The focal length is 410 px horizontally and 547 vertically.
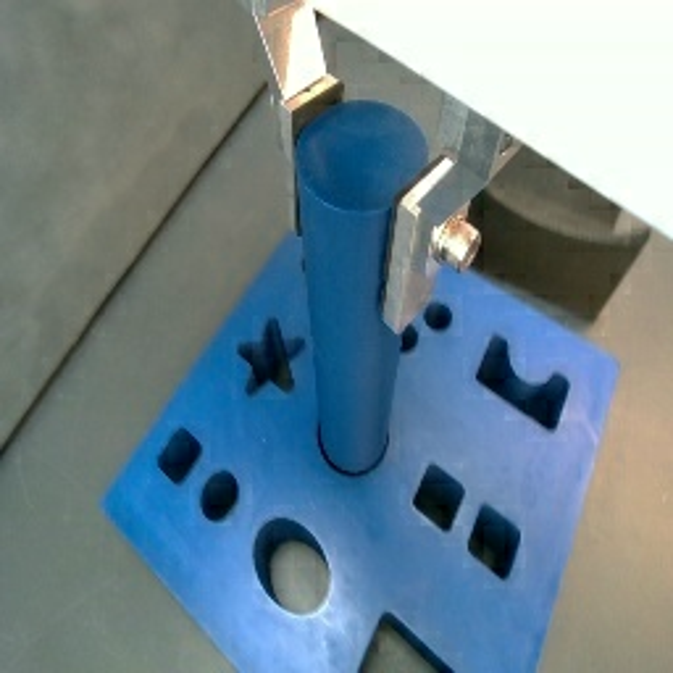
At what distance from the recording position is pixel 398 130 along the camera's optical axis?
133 mm

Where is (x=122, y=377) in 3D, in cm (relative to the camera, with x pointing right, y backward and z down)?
(-16.5, -32.7, 2.3)

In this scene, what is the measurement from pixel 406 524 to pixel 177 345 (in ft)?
0.699

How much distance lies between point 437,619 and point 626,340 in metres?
0.230

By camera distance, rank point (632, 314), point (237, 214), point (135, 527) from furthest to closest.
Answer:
1. point (237, 214)
2. point (632, 314)
3. point (135, 527)

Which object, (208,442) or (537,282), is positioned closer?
(208,442)

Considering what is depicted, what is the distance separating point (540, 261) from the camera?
1.022ft

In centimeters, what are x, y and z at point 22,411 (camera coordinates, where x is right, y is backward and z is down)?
(-23.5, -31.3, 4.2)

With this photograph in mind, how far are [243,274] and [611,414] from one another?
0.297 meters

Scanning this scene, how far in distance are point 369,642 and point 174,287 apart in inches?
10.44

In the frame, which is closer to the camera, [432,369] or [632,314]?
[432,369]

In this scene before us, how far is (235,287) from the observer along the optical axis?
1.167 feet

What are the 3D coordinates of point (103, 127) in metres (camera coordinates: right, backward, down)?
(-0.196, -0.355, -0.138)

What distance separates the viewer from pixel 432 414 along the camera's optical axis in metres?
0.247

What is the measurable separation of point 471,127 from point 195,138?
36.4 centimetres

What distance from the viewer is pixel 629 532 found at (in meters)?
0.258

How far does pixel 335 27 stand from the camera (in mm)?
507

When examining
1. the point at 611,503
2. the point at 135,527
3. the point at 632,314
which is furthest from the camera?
the point at 632,314

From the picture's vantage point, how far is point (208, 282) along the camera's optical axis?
360 millimetres

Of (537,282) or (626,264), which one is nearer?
(626,264)

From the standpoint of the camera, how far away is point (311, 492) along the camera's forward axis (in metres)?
0.232

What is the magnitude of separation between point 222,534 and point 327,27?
470 millimetres

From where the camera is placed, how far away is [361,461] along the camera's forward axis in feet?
0.736
